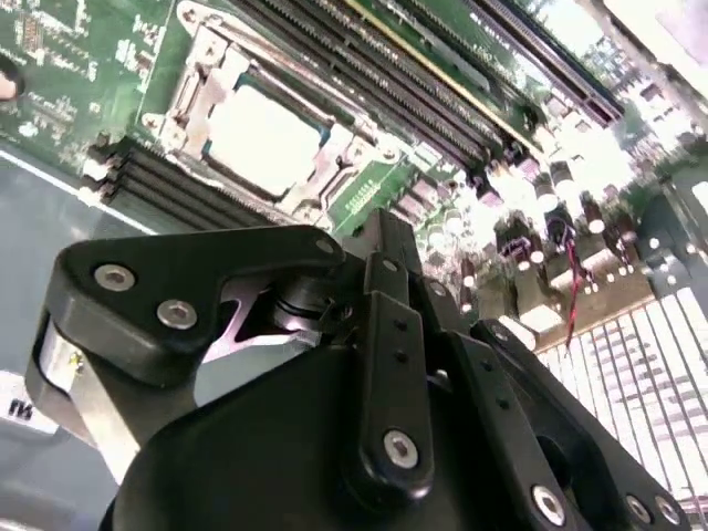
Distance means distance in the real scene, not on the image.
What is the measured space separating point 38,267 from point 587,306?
0.263m

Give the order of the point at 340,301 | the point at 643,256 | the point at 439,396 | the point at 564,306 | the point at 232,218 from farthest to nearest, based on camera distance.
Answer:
the point at 232,218 > the point at 564,306 > the point at 643,256 > the point at 340,301 > the point at 439,396

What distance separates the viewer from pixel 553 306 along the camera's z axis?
0.696 feet

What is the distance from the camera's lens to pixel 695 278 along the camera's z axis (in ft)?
0.559

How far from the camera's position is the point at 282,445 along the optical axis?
64 millimetres

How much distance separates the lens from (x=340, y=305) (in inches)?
4.27

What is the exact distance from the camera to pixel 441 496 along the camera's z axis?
0.068 meters

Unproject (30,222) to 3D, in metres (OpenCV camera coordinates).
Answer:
(-0.159, -0.019, 0.214)

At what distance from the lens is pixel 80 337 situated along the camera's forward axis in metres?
0.071

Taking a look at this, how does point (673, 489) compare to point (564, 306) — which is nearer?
point (673, 489)

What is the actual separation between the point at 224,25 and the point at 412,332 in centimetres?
14.1

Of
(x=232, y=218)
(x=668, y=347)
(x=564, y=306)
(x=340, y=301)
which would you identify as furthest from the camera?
(x=232, y=218)

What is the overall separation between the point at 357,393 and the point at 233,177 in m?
0.166

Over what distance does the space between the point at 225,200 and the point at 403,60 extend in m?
0.117

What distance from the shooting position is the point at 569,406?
99 mm

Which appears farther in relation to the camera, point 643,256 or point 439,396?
point 643,256

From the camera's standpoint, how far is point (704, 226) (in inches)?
6.27

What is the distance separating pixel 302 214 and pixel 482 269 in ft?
0.330

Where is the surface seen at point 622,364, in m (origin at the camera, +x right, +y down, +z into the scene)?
(0.111, 0.042, 0.178)

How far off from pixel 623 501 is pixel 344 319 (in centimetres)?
6.4

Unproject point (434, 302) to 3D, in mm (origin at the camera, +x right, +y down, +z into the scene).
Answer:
(22, 11, 116)

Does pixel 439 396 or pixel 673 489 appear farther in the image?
pixel 673 489

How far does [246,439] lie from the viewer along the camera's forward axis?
6.2cm
